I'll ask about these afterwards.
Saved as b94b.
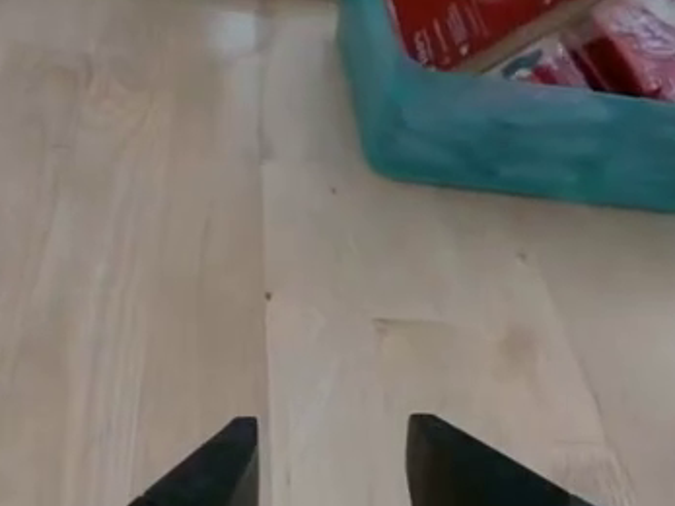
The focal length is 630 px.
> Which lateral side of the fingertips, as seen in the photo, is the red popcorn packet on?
Right.
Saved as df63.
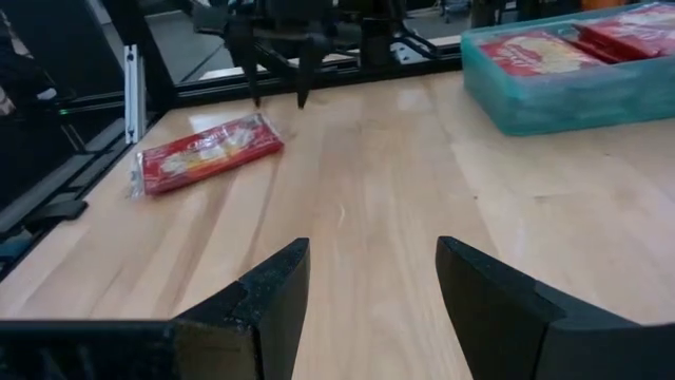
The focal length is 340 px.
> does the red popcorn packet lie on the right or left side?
Left.
